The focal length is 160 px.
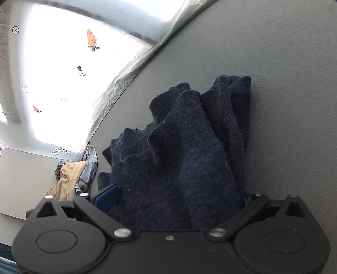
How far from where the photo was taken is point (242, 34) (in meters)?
0.175

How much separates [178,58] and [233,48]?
0.420 ft

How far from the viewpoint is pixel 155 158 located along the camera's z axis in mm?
135

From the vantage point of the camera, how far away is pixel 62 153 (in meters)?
0.811

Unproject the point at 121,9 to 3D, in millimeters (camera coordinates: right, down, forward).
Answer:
(-103, -280, 264)

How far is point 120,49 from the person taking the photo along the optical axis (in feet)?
1.244

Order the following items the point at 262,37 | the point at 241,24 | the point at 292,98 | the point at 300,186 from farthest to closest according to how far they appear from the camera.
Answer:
the point at 241,24 → the point at 262,37 → the point at 292,98 → the point at 300,186

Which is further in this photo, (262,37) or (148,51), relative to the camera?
(148,51)

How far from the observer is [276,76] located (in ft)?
0.429

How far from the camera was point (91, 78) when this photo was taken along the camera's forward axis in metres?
0.472

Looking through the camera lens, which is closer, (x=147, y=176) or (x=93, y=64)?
(x=147, y=176)

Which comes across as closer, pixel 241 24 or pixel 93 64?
pixel 241 24

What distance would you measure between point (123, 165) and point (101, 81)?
457 mm

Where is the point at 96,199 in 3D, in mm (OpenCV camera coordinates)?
(-48, 41, 94)

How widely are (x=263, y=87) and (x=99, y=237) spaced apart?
179 millimetres

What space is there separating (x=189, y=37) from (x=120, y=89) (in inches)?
12.22

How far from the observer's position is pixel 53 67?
0.383 meters

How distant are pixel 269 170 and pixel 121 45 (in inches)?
16.47

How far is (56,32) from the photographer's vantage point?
0.273 metres

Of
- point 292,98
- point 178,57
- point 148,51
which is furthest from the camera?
point 148,51

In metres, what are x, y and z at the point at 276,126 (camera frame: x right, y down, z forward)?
(0.098, -0.010, 0.124)

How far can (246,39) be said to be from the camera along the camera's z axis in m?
0.170

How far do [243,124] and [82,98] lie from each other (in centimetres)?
60.8
